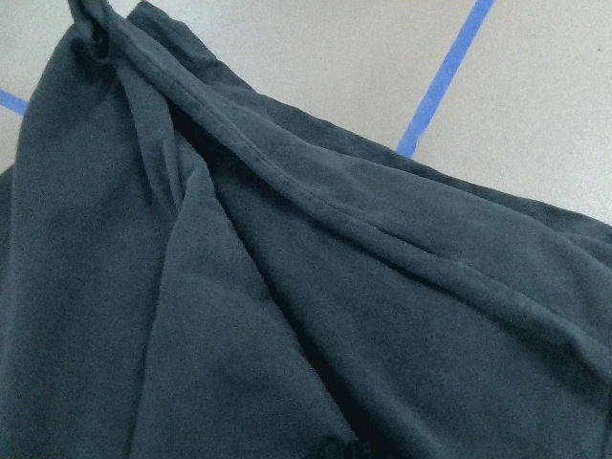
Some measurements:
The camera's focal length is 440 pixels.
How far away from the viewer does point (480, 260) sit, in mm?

~178 millimeters

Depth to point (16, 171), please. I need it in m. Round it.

~0.21 meters

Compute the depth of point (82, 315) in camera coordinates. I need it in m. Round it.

~0.19 meters

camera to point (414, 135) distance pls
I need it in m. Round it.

~0.25 meters

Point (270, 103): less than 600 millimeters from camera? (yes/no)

yes

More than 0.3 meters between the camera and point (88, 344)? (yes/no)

no

